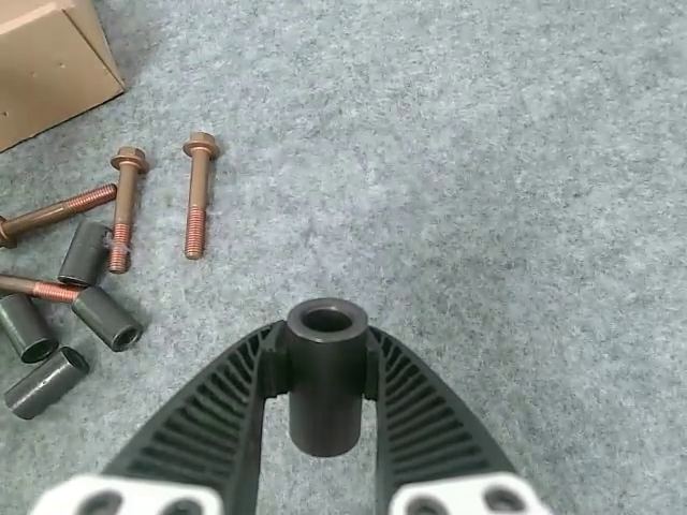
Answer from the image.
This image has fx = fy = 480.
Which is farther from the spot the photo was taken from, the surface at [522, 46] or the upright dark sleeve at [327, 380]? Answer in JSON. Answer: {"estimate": "surface at [522, 46]"}
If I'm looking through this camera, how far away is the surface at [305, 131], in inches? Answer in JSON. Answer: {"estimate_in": 11.6}
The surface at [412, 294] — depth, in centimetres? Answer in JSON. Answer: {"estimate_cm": 24.8}
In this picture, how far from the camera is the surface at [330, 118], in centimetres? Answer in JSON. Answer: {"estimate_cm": 29.8}
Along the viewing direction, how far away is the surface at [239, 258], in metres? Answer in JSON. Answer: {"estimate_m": 0.267}
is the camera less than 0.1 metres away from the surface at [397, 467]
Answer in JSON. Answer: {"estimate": true}
